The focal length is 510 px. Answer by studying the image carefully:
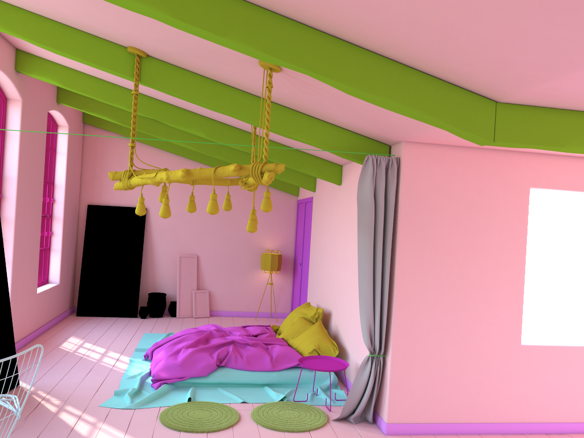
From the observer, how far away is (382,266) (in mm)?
5128

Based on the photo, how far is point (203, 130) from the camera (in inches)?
276

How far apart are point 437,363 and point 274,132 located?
2.89 metres

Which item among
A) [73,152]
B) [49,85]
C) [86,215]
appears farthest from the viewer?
[86,215]

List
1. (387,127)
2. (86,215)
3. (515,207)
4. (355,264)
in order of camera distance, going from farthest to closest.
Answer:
(86,215) → (355,264) → (515,207) → (387,127)

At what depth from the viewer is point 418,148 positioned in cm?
507

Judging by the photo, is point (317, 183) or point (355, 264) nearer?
point (355, 264)

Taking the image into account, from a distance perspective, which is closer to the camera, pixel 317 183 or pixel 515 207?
pixel 515 207

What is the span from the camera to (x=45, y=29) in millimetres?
4804

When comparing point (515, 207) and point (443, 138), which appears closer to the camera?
point (443, 138)

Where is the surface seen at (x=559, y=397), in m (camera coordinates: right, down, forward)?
(2.82, 1.82, 5.34)

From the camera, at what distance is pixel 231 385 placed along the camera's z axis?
623 cm

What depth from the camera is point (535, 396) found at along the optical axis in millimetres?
5301

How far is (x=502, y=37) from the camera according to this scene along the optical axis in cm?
258

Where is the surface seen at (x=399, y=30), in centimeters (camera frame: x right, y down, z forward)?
(61, -109, 285)

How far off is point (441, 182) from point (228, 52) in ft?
8.07

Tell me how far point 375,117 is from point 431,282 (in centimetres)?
176

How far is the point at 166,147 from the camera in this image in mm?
10404

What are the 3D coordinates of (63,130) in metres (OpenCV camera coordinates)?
(-4.17, -1.71, 9.22)

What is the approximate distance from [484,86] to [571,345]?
3525mm

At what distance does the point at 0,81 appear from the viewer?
6.55 m

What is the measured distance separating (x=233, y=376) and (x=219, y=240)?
4840 millimetres

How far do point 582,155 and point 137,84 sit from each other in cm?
460
